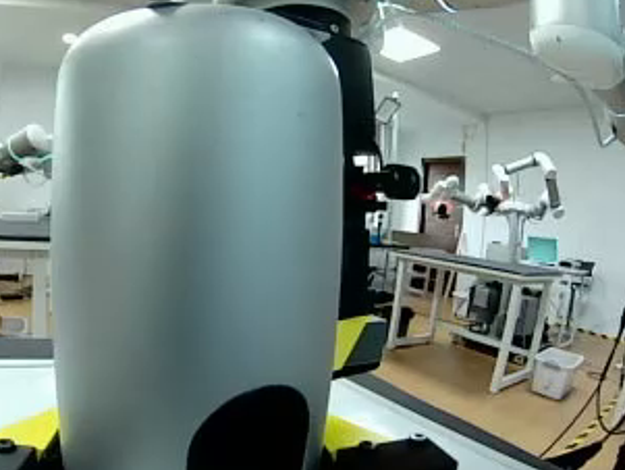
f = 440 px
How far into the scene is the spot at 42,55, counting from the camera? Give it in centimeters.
Depth: 380.7 cm.

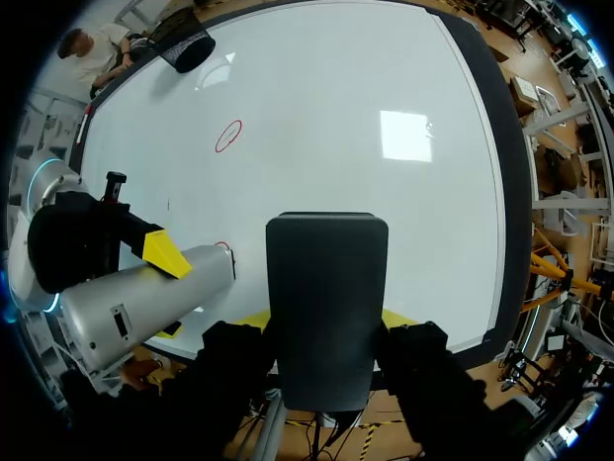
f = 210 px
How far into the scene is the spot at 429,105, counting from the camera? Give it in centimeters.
Depth: 18.8 cm.

